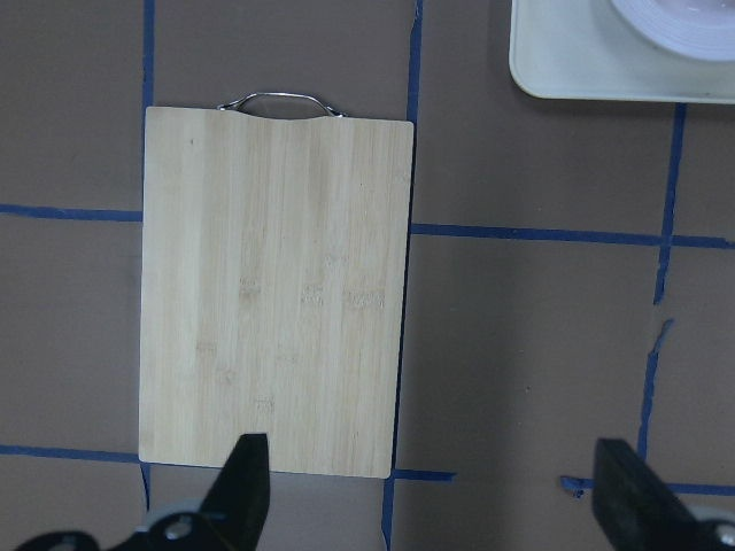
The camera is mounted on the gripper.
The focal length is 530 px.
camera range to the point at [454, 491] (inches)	20.5
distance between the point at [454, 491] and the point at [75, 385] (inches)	15.1
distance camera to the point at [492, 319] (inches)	19.8
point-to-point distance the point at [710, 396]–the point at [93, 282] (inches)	23.4
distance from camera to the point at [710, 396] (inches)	19.8
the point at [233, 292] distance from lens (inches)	19.3
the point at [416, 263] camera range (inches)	19.6
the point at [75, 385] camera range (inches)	20.4
